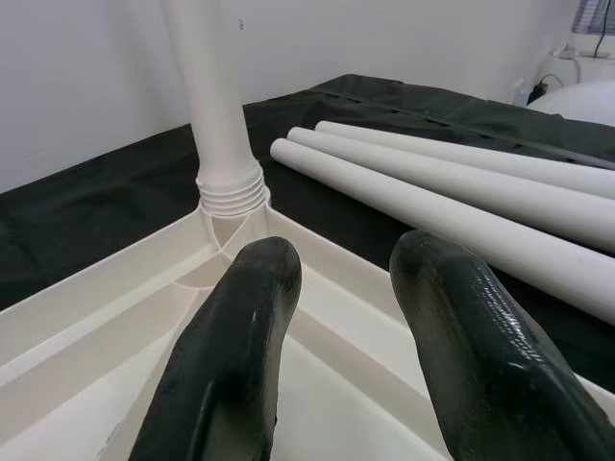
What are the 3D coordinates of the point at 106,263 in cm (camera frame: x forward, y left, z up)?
(25.4, 13.4, -2.1)

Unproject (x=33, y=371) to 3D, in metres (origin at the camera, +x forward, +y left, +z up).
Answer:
(0.198, 0.141, -0.071)

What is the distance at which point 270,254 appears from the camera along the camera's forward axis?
0.284ft

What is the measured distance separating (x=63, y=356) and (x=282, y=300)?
0.185 meters

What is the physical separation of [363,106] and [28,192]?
15.79 inches

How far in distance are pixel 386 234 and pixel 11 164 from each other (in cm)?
37.2

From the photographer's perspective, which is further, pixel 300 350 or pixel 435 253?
pixel 300 350

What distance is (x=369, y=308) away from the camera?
22.5cm

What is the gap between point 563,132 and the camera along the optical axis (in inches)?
16.77

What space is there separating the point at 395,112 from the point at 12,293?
43.9 centimetres

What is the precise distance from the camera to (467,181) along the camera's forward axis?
0.311 meters

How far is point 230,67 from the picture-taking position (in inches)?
10.15

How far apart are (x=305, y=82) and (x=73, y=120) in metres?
0.326

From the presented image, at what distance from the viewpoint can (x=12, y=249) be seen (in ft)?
0.983

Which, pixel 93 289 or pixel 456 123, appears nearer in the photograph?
pixel 93 289

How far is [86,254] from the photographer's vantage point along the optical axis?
0.285 m

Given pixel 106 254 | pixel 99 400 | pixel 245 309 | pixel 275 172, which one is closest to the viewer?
pixel 245 309

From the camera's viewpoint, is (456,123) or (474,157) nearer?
(474,157)

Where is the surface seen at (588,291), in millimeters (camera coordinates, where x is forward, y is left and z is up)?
(229, -165, -36)

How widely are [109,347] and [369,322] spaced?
0.472ft

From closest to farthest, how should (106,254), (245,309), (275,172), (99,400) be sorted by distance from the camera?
(245,309) → (99,400) → (106,254) → (275,172)

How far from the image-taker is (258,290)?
0.234 ft

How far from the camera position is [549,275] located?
9.59 inches
